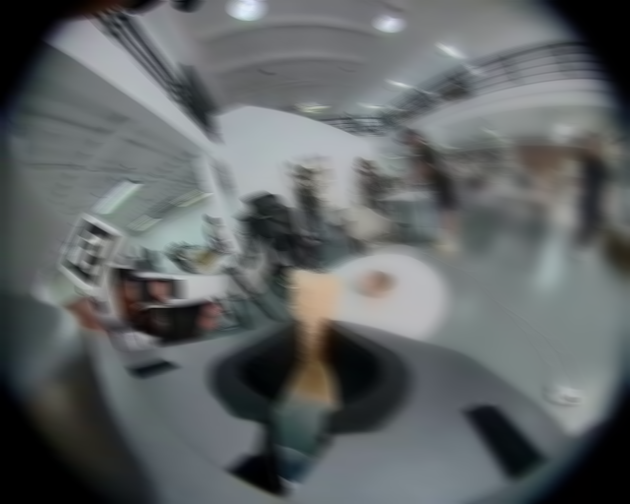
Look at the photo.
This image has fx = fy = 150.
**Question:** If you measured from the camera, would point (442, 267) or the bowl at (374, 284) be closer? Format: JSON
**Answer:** {"answer": "bowl at (374, 284)"}

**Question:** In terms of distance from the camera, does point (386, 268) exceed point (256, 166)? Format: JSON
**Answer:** {"answer": false}

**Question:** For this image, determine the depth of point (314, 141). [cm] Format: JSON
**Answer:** {"answer_cm": 314}

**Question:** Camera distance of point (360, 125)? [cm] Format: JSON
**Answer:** {"answer_cm": 458}

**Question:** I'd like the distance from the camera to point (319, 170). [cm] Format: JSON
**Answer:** {"answer_cm": 335}

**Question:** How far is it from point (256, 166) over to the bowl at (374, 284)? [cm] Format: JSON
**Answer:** {"answer_cm": 359}

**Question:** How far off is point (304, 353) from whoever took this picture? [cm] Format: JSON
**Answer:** {"answer_cm": 10}

